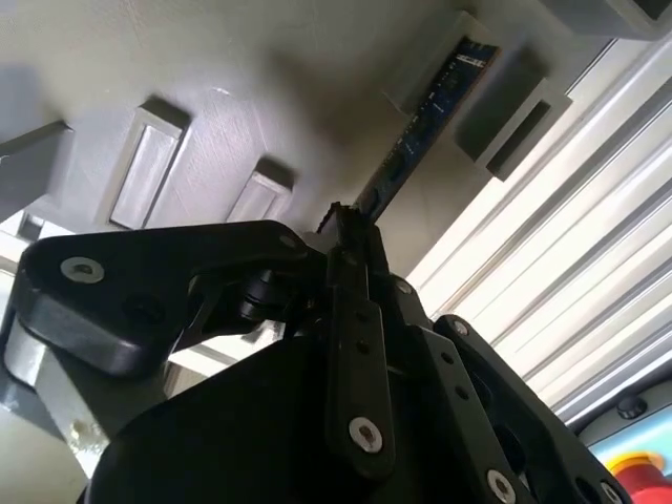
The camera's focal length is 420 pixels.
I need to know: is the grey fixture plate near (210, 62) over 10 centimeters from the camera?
yes
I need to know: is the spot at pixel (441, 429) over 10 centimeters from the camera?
no
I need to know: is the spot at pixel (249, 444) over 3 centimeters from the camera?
yes
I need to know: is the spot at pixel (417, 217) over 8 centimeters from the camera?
yes
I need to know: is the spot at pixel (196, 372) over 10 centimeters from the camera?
yes
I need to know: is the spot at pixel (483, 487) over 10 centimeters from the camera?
no
